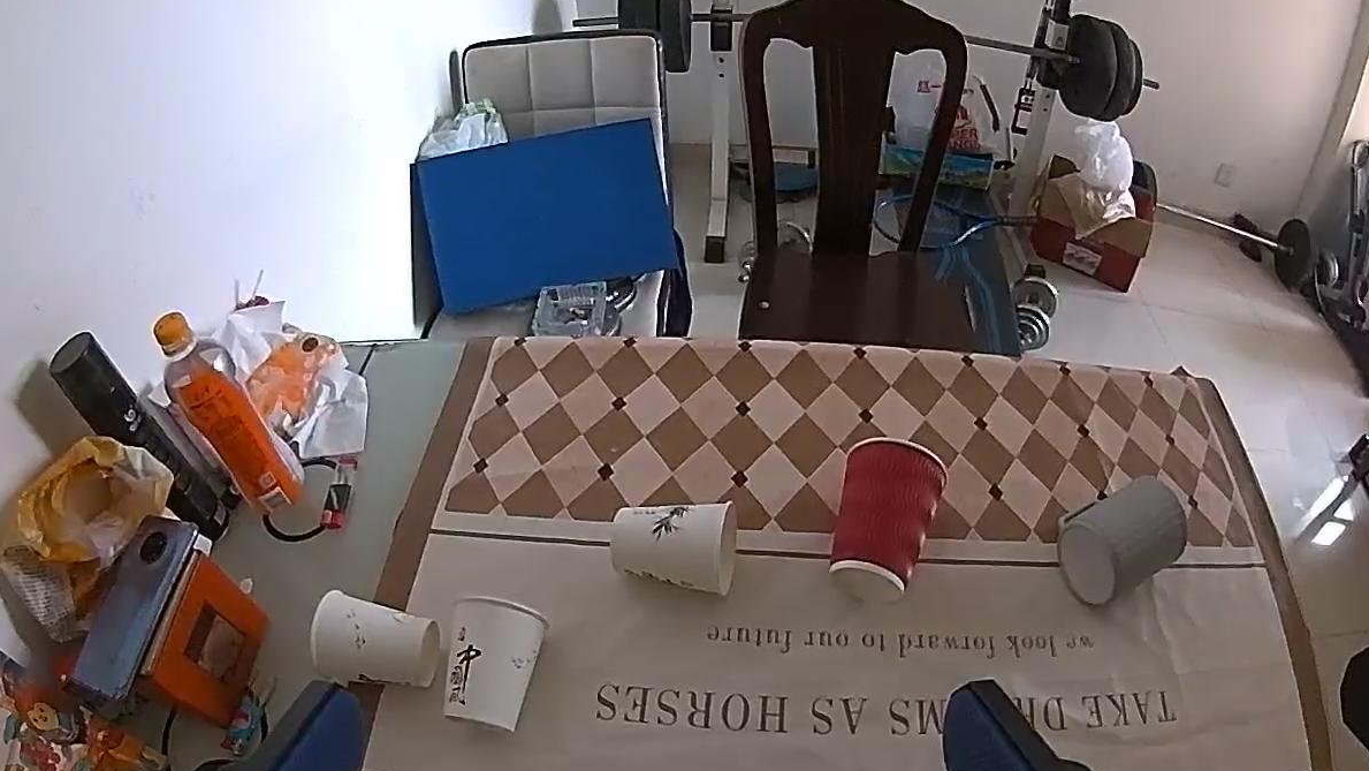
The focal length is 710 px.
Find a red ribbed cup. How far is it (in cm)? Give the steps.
Pixel: (889, 480)
Endpoints: (870, 601), (902, 440)
Apparent size = sqrt((902 - 870)**2 + (601 - 440)**2) = 164 px
Physical size ~ 12.9 cm
Distance = focal length * physical size / apparent size = 710 * 12.9 / 164 = 55.8 cm
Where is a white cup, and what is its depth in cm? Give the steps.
Pixel: (678, 542)
Endpoints: (673, 506), (673, 584)
Apparent size = 584 - 506 = 78 px
Physical size ~ 6.0 cm
Distance = focal length * physical size / apparent size = 710 * 6.0 / 78 = 54.6 cm
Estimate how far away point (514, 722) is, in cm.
48.6
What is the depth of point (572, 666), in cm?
54.0
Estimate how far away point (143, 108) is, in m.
0.494
